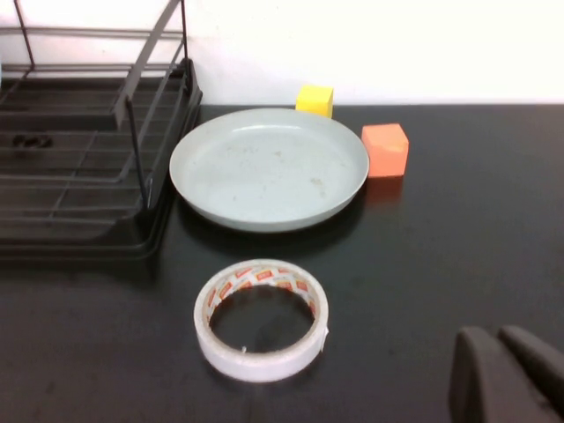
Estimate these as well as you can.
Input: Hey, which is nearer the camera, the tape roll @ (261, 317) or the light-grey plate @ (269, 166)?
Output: The tape roll
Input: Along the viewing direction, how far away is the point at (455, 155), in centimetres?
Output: 55.8 cm
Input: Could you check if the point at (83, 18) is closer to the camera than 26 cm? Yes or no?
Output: No
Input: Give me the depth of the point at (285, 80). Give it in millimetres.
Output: 644 mm
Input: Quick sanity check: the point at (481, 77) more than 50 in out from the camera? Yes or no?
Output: No
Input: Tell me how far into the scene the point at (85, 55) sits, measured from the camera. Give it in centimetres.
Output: 65.9 cm
